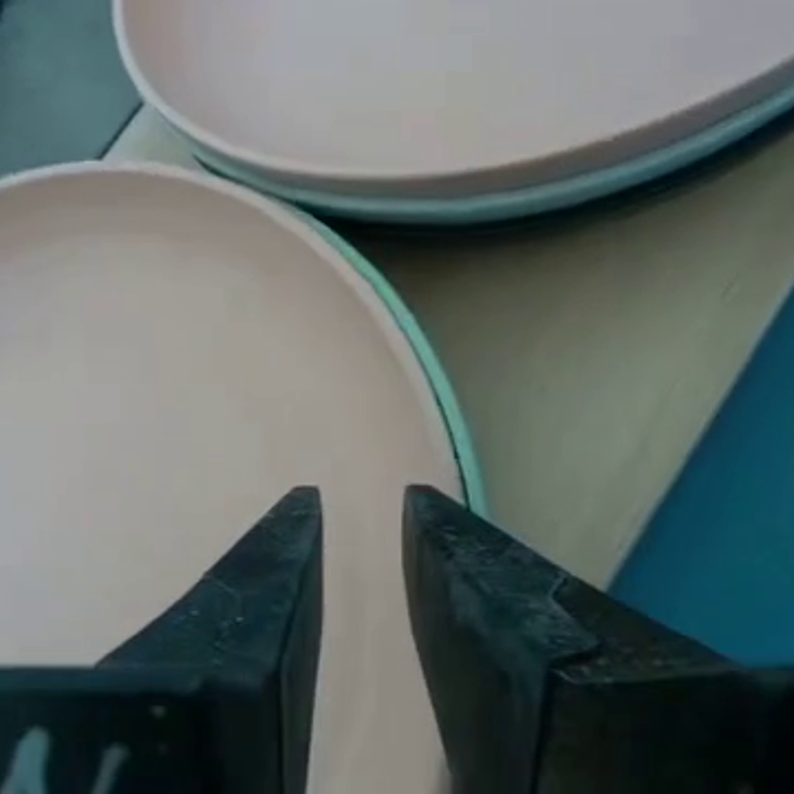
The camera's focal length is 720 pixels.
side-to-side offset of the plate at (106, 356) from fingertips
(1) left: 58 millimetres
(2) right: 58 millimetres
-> 1
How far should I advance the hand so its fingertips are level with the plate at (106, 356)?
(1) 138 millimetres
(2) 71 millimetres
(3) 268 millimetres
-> 2
